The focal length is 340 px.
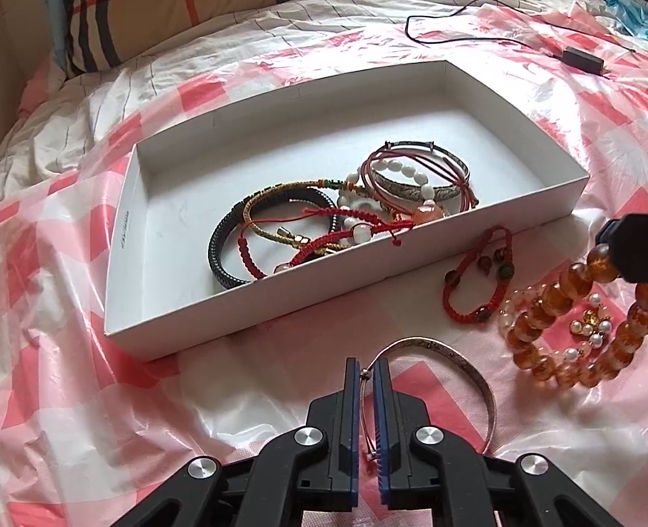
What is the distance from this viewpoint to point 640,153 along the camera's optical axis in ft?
0.618

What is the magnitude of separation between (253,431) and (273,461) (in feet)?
0.238

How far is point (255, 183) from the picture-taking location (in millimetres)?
236

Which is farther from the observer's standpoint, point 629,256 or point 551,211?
point 551,211

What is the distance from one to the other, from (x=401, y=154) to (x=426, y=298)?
100mm

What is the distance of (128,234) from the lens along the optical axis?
201mm

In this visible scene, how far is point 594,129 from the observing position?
208 mm

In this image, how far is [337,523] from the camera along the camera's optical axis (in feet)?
0.307

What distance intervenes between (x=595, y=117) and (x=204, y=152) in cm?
34.8

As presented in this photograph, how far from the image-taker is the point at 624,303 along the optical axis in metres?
0.135

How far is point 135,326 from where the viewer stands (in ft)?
0.457

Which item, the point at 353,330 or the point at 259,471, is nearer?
the point at 259,471

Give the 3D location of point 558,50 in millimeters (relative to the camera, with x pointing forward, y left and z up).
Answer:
(384, -374, 366)

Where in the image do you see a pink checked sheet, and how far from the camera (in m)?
(84, 365), 0.155 m

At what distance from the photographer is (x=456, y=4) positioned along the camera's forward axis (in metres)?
0.538

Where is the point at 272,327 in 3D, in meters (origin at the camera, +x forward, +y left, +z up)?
(0.169, 0.026, -0.032)

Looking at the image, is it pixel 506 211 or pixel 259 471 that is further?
pixel 506 211

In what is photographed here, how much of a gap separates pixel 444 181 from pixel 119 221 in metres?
0.214

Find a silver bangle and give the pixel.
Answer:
[475, 379]
